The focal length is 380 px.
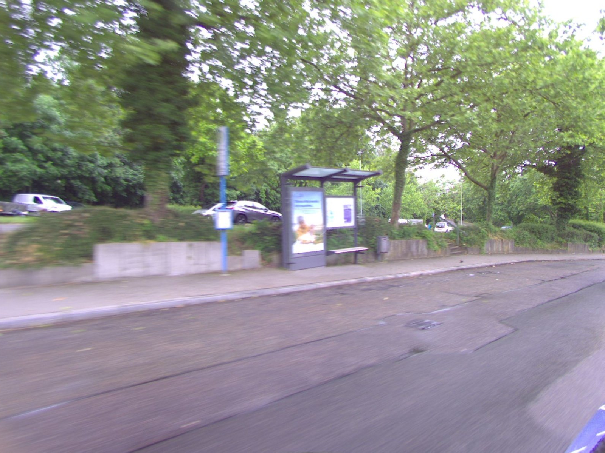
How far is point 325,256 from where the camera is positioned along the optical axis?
11.4m

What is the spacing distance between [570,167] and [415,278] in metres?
20.3

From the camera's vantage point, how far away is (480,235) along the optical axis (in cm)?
1926

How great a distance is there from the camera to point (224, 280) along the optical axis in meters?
8.55

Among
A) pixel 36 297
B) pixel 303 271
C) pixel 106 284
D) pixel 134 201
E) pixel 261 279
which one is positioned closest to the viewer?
pixel 36 297

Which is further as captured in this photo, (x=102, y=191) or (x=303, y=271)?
(x=102, y=191)

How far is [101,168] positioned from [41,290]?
1173 inches

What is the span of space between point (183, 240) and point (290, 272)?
2818 mm

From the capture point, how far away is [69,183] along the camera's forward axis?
32528mm

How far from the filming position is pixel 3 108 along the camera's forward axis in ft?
28.1

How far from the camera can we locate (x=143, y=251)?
849 cm

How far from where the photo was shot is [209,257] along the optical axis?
31.3 ft

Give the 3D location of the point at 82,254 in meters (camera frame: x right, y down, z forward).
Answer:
(-4.54, 0.56, 7.89)

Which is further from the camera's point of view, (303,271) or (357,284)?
(303,271)

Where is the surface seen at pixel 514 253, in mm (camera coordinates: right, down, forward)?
(11238, 1367, 19683)

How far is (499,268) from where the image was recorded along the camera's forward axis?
44.9 ft

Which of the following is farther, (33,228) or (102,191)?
(102,191)

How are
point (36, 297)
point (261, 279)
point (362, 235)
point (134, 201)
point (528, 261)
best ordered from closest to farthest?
point (36, 297)
point (261, 279)
point (362, 235)
point (528, 261)
point (134, 201)

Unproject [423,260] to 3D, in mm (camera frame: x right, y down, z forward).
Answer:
(4678, 1250, 14354)

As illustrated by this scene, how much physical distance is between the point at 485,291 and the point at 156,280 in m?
7.57

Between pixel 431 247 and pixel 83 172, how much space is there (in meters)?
29.2

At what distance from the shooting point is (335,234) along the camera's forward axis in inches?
516

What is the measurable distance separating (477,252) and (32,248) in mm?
17814
